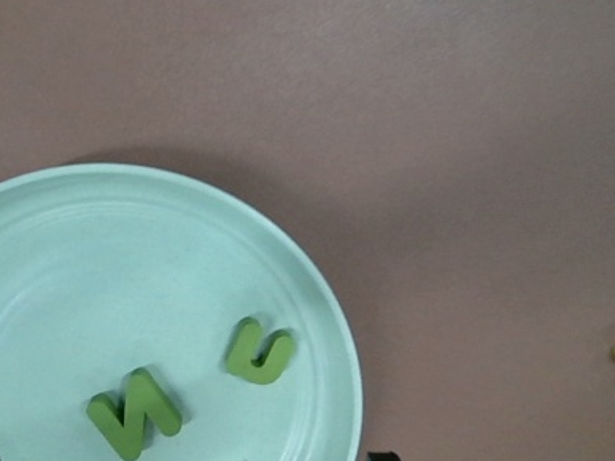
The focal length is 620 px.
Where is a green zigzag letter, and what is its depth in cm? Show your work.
Location: (123, 426)
Edges: (104, 435), (166, 395)
Size in pixels = √((166 − 104)² + (435 − 395)²) = 74 px
True size ≈ 3.1 cm
Depth = focal length × true size / size in pixels = 620 × 3.1 / 74 = 26.0 cm
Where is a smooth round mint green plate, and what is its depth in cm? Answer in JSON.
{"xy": [70, 277], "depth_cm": 25.1}
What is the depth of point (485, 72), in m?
0.250
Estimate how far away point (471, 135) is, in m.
0.254
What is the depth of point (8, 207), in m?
0.232
